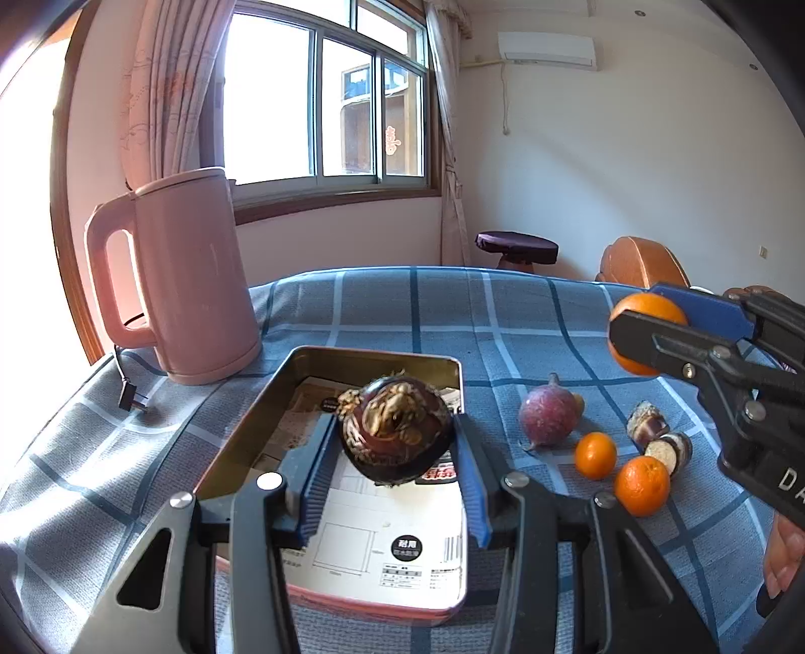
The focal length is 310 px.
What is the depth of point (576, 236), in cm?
201.6
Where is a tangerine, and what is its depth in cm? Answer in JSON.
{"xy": [655, 305], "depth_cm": 9.0}
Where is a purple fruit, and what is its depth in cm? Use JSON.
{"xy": [552, 409], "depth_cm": 19.9}
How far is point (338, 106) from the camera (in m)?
1.252
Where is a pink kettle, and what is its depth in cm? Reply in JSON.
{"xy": [202, 332], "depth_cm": 28.3}
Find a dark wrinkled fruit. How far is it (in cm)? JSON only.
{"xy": [395, 423], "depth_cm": 9.9}
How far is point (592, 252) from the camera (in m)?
1.994
